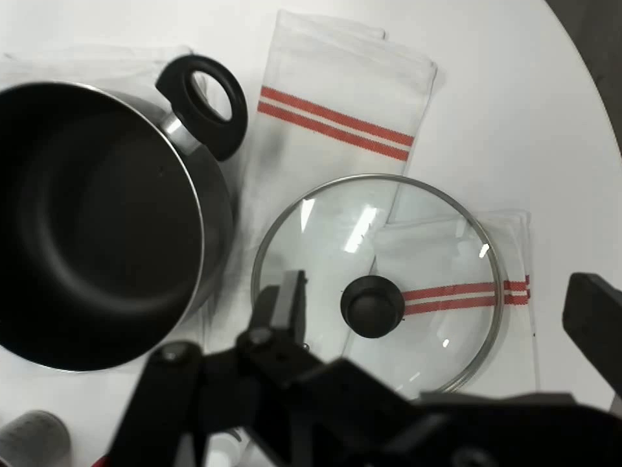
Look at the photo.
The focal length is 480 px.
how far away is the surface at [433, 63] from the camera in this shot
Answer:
approx. 44 centimetres
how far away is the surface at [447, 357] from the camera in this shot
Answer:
approx. 48 centimetres
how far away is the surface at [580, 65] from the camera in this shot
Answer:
approx. 41 centimetres
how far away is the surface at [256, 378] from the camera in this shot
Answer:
approx. 11 centimetres
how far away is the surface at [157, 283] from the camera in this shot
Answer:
approx. 51 centimetres
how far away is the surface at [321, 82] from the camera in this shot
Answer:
approx. 46 centimetres
